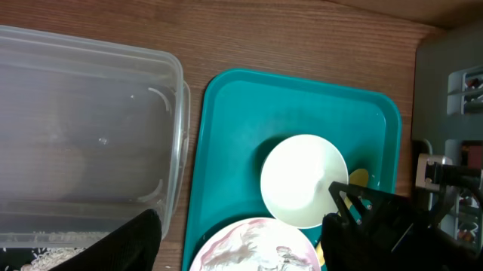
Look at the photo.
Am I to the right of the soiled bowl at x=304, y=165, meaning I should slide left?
No
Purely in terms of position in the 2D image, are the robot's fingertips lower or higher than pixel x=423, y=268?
Higher
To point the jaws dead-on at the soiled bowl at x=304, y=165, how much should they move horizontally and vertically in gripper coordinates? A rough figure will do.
Right 9cm; down 12cm
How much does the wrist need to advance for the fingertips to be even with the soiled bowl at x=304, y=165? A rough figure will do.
~22cm
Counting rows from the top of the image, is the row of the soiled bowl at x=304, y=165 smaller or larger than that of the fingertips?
Smaller
